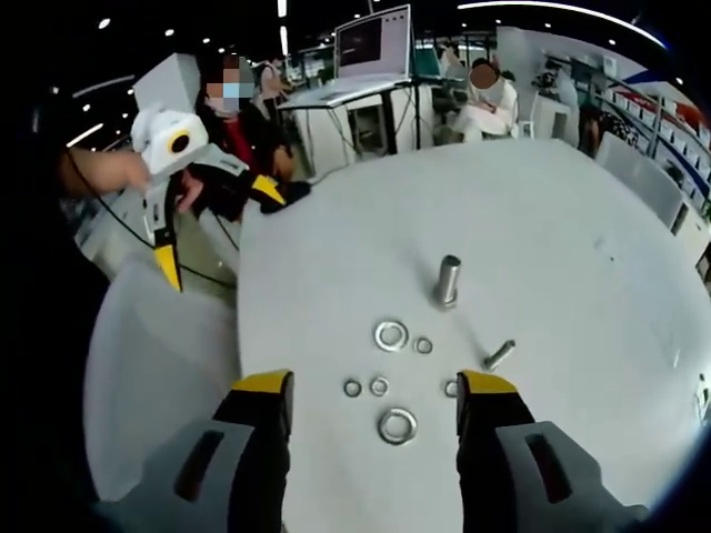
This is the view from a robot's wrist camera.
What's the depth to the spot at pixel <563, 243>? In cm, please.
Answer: approximately 28.0 cm
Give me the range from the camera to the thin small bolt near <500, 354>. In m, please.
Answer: approximately 0.167 m
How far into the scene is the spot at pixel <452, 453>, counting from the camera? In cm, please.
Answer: approximately 15.2 cm
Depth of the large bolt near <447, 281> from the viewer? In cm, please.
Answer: approximately 21.6 cm
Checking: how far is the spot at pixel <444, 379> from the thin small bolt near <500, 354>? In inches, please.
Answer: approximately 2.4 in
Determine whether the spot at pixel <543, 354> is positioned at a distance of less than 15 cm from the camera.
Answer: no
